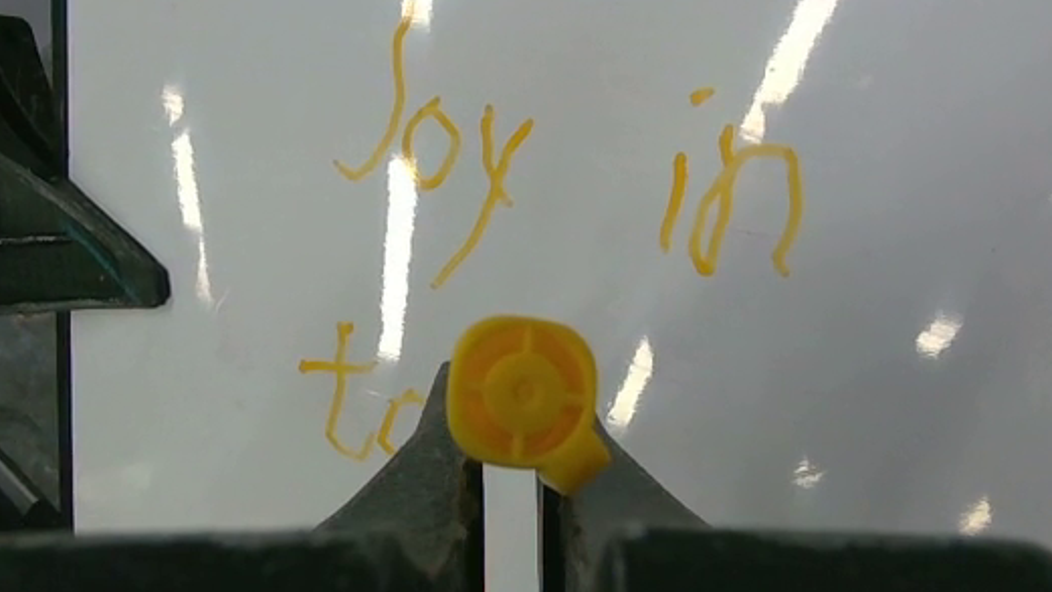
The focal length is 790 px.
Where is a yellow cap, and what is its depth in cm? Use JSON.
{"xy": [523, 374], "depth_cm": 7.8}
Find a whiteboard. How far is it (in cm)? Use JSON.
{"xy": [931, 15], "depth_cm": 17.0}
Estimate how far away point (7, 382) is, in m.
0.453
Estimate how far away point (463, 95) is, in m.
0.212
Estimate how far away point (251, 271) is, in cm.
24.6
